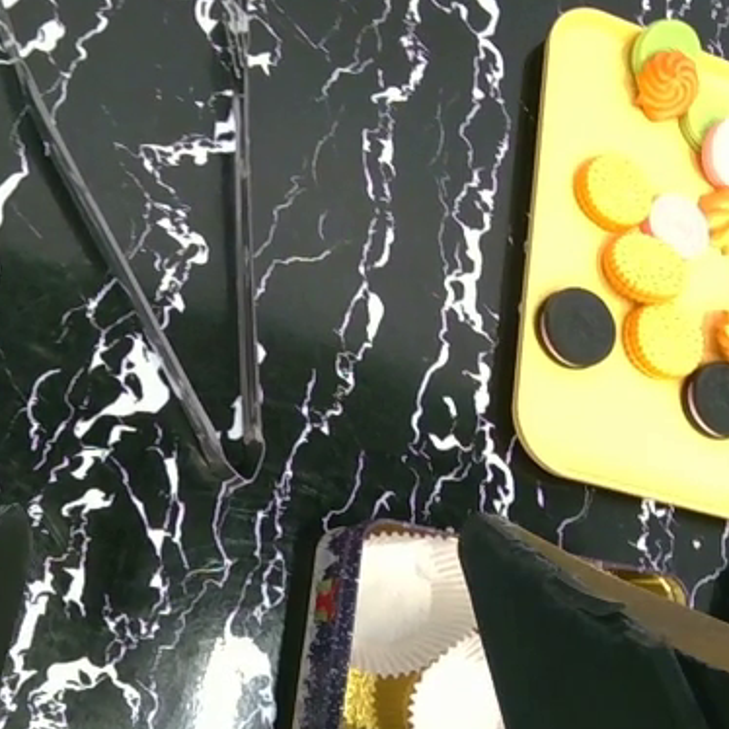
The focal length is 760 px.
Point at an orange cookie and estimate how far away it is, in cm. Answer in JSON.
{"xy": [646, 269], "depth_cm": 44.1}
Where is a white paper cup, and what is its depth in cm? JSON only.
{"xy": [416, 611], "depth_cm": 34.1}
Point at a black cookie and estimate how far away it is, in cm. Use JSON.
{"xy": [575, 324], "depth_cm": 42.5}
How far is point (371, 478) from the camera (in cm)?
38.9
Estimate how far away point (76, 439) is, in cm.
35.7
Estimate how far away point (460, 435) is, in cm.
40.7
